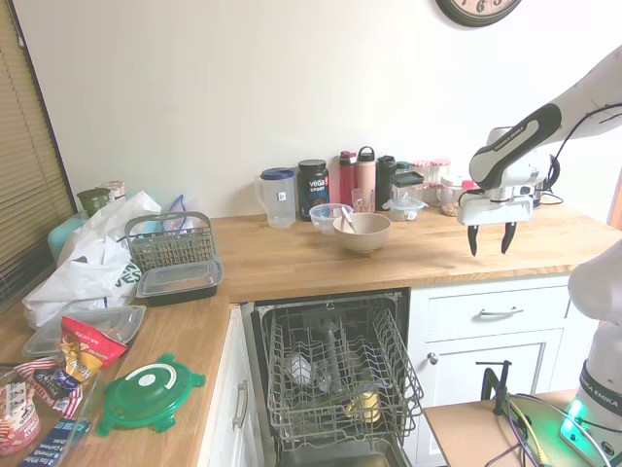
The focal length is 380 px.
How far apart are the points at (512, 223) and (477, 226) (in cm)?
9.8
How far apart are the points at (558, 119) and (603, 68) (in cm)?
9.7
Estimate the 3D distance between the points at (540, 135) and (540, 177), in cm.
18.2
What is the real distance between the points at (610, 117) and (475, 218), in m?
0.408
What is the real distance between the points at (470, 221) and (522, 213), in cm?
14.2
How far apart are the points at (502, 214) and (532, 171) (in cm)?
18.6
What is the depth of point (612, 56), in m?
0.623
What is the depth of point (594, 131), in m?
0.696
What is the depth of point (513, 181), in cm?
87.0
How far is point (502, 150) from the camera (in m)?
0.814
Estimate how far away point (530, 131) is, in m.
0.749
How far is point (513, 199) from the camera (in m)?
1.004
